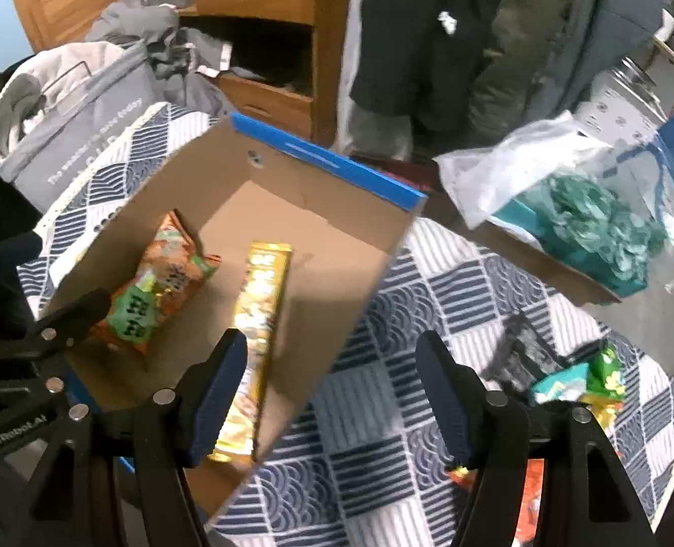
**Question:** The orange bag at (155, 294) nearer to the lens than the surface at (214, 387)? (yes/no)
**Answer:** no

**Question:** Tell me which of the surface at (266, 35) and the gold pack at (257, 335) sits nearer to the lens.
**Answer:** the gold pack at (257, 335)

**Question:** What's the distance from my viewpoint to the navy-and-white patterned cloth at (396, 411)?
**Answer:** 0.266 metres

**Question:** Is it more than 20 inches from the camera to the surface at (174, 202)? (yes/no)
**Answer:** no

